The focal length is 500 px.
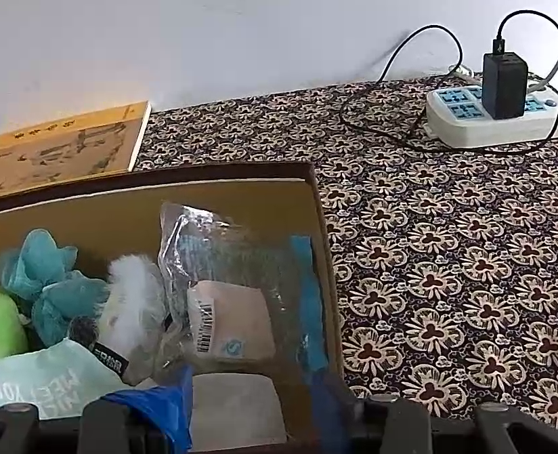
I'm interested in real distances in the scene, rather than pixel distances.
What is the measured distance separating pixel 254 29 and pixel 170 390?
606 mm

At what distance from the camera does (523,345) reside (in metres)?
0.33

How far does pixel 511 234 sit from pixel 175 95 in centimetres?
48.2

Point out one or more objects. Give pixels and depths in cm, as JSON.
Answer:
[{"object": "grey cloth", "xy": [237, 407], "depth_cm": 24.2}, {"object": "power strip", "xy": [494, 122], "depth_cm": 50.4}]

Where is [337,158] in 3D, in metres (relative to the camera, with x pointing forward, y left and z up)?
(0.539, -0.063, 0.074)

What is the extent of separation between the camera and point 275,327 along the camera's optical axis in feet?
1.01

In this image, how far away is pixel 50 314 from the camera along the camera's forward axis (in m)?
0.31

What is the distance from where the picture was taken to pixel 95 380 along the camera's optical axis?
264mm

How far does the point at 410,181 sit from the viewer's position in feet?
1.61

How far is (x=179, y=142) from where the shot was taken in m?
0.61

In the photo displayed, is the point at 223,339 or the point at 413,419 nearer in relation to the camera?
the point at 413,419

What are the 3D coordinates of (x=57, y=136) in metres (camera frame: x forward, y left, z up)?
(0.645, 0.305, 0.128)

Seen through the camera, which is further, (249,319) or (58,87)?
(58,87)

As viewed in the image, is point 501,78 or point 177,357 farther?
point 501,78

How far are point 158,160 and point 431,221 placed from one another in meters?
0.32

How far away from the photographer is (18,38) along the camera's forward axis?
0.61m

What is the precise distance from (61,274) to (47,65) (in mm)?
439

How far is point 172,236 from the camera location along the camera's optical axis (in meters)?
0.29
